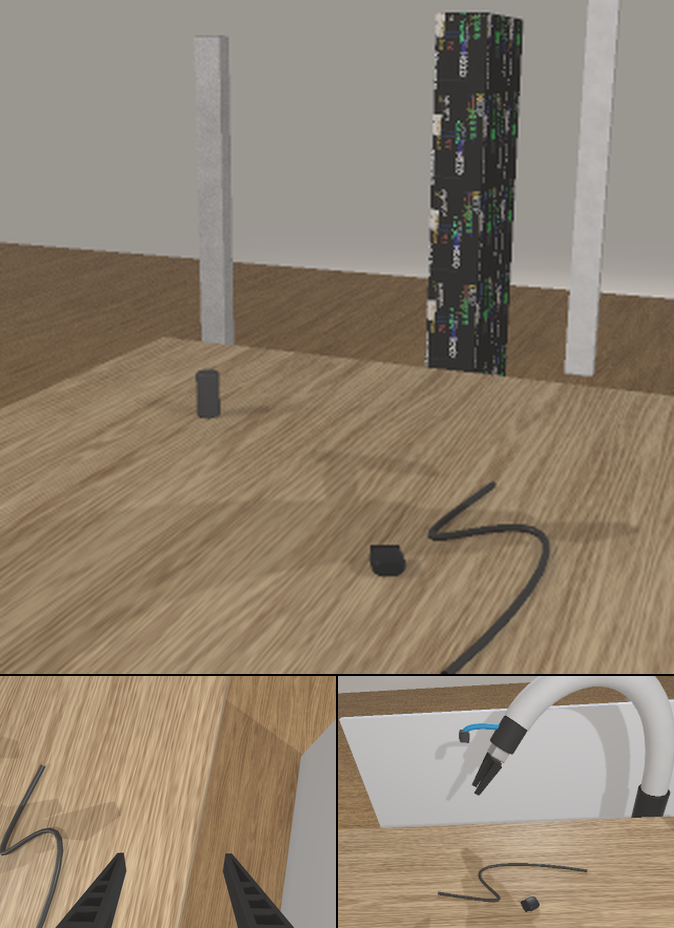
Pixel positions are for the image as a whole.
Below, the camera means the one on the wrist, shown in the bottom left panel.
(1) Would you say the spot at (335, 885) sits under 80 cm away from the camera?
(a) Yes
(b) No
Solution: (a)
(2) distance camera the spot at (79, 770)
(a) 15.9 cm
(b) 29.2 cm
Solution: (b)
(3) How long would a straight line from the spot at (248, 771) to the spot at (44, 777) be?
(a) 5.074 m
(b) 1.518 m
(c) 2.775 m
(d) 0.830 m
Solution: (d)
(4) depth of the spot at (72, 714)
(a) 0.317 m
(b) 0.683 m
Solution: (a)
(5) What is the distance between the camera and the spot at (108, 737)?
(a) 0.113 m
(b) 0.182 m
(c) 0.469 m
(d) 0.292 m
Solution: (d)
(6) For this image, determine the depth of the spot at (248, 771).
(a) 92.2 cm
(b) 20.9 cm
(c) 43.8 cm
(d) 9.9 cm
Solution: (a)
